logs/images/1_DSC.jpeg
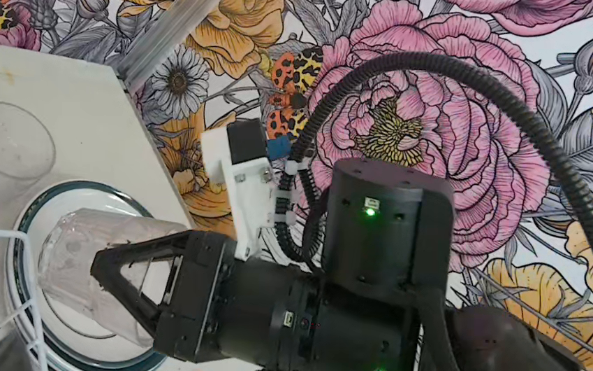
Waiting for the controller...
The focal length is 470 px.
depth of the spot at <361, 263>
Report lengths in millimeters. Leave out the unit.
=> 266
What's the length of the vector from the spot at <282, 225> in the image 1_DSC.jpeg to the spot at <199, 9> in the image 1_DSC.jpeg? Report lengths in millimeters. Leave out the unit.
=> 561
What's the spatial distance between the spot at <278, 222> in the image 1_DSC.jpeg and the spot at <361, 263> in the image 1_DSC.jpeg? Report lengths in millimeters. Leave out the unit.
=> 73
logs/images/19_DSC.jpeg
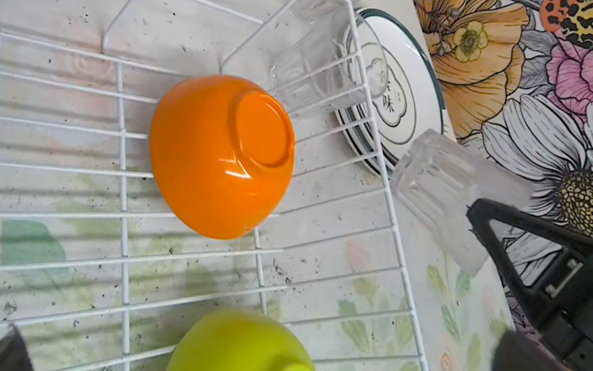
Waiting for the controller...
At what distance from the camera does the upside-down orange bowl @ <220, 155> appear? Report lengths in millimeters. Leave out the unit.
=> 303
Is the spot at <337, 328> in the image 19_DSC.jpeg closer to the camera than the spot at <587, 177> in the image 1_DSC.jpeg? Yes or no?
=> Yes
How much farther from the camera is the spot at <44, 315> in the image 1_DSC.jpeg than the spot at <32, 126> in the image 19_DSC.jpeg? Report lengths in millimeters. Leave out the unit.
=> 136
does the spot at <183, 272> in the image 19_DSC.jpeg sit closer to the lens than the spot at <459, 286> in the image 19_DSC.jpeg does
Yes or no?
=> Yes
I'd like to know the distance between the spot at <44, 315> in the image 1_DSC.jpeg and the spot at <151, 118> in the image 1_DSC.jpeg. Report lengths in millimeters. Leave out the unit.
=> 469
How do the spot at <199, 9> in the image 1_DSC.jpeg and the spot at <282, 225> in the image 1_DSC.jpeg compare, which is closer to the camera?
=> spot at <282, 225> in the image 1_DSC.jpeg
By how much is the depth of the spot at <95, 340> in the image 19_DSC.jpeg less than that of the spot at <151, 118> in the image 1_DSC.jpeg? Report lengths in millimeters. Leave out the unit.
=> 539
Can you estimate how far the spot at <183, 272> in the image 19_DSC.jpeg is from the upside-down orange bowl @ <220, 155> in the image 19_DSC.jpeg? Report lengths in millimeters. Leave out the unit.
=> 94
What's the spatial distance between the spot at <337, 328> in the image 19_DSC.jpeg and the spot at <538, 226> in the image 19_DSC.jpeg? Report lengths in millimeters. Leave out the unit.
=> 195
